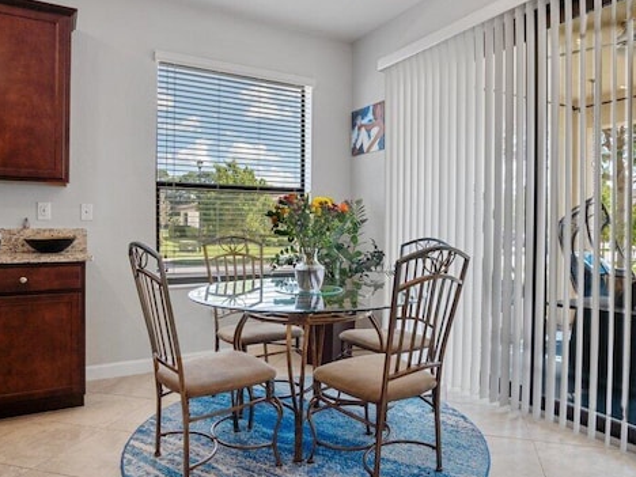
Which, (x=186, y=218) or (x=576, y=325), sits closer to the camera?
(x=576, y=325)

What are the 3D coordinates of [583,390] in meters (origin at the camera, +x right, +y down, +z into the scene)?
(1.42, 0.81, 2.63)

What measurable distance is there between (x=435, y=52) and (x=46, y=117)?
2607mm

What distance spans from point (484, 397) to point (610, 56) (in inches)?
81.9

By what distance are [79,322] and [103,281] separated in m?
0.62

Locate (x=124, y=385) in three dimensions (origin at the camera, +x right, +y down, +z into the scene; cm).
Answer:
(-133, 101, 355)

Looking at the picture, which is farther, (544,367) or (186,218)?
(186,218)

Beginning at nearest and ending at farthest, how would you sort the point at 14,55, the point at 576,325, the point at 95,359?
1. the point at 576,325
2. the point at 14,55
3. the point at 95,359

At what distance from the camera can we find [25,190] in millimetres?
3444

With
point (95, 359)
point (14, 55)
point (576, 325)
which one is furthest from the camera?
point (95, 359)

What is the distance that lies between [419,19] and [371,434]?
295 cm

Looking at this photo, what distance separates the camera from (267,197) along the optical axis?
4319mm

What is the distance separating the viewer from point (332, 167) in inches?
180

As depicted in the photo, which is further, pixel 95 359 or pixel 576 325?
pixel 95 359

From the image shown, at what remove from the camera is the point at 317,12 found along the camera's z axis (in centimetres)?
398

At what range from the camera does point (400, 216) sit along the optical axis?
155 inches

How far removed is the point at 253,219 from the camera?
4.25 m

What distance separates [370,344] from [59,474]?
5.25ft

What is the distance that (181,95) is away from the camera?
3.97 metres

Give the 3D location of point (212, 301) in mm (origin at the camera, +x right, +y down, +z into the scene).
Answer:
(-488, 290, 2376)

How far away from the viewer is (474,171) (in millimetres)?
3199

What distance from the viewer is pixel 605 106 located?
2.43m

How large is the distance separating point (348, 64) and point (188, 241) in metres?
2.18
